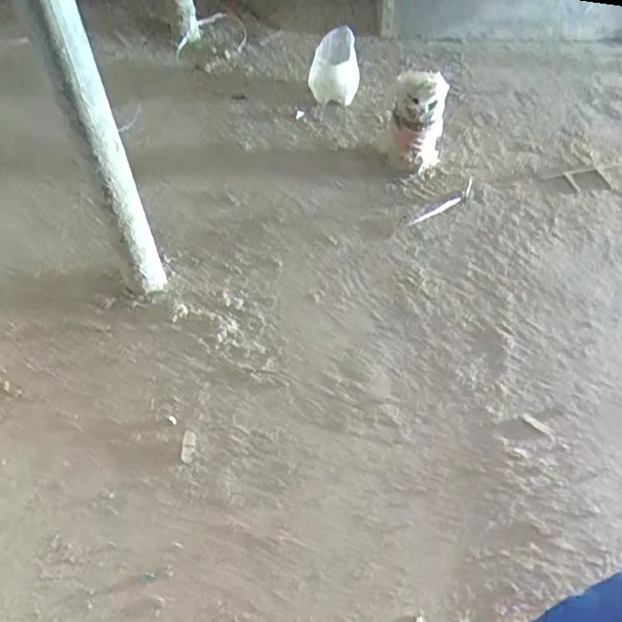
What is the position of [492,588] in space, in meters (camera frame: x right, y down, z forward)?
(0.163, 0.250, 0.567)

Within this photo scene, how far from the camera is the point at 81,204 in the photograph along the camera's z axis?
0.85 m

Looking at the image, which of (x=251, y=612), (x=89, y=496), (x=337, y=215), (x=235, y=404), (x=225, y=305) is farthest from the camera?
(x=337, y=215)

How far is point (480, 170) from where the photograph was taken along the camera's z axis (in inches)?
36.04

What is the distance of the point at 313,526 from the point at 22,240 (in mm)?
545

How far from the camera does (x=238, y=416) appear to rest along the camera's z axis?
676 millimetres

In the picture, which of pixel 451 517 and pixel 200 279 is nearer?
pixel 451 517

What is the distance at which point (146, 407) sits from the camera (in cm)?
68.0

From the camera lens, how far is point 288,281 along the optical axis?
2.599 ft

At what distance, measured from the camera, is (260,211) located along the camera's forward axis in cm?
86.7

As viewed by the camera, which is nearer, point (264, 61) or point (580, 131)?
point (580, 131)

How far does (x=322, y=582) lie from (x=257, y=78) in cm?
82.1

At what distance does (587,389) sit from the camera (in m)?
0.69

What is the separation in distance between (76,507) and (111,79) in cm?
67.1

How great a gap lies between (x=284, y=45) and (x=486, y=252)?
1.887 ft

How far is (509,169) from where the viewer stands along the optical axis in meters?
0.91

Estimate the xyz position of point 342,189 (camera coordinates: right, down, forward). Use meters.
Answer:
(0.045, -0.173, 0.898)

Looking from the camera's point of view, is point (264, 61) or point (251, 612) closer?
point (251, 612)

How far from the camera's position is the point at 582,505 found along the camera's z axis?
0.61 metres

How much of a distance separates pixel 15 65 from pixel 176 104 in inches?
9.52

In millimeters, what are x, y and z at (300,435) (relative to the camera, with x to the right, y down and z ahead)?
(-11, 131, 663)

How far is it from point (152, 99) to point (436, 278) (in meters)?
0.54

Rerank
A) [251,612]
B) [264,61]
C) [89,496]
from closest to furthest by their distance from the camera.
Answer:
[251,612] < [89,496] < [264,61]
